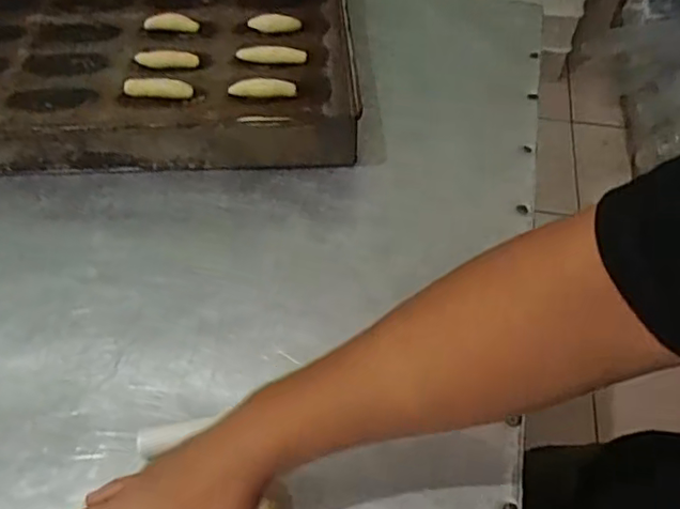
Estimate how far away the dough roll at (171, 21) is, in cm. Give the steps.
Endpoints: (143, 21), (200, 24)
Actual size ≈ 6.5 cm
Size in the image = √((200 − 143)² + (24 − 21)²) = 57 px
Focal length ≈ 620 px
Distance from the camera = focal length × actual size ÷ size in the image = 620 × 6.5 ÷ 57 = 70.7 cm
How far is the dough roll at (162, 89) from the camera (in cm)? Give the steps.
Endpoints: (123, 86), (194, 90)
Actual size ≈ 7.3 cm
Size in the image = √((194 − 123)² + (90 − 86)²) = 71 px
Distance from the camera = focal length × actual size ÷ size in the image = 620 × 7.3 ÷ 71 = 63.7 cm
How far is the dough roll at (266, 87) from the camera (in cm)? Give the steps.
Endpoints: (227, 88), (296, 88)
Actual size ≈ 7.2 cm
Size in the image = 296 − 227 = 69 px
Distance from the camera = focal length × actual size ÷ size in the image = 620 × 7.2 ÷ 69 = 64.7 cm
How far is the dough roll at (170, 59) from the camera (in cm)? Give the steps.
Endpoints: (133, 59), (199, 59)
Actual size ≈ 7.2 cm
Size in the image = 199 − 133 = 66 px
Distance from the camera = focal length × actual size ÷ size in the image = 620 × 7.2 ÷ 66 = 67.6 cm
